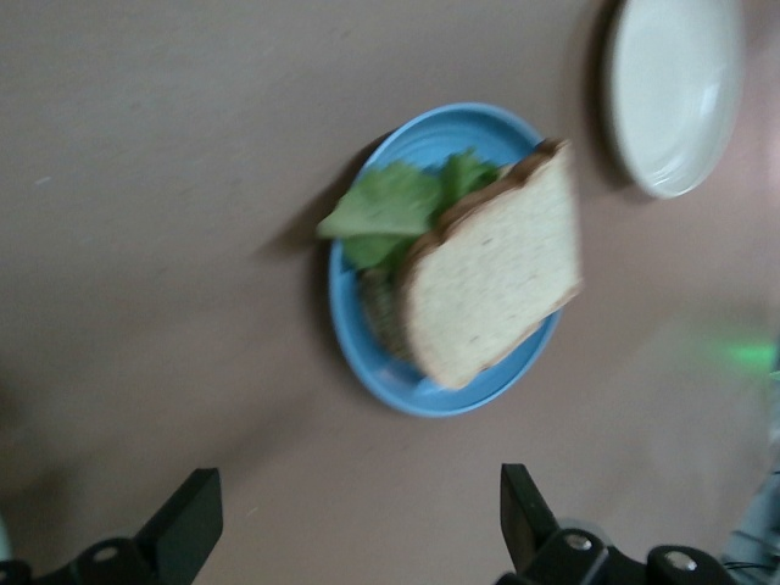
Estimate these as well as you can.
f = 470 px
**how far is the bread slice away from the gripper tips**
Looks like 5.8 in.

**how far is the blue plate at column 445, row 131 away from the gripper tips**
Looks like 8.5 in.

